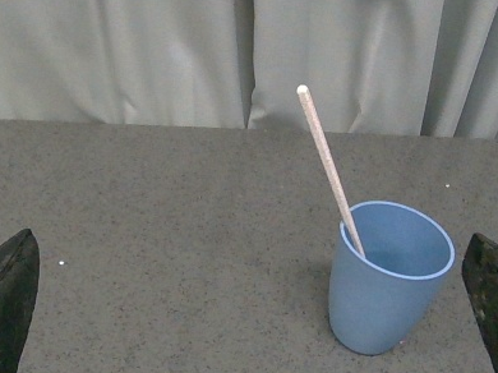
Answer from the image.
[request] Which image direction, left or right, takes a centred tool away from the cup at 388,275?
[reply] Left.
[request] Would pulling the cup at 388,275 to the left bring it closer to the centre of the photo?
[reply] Yes.
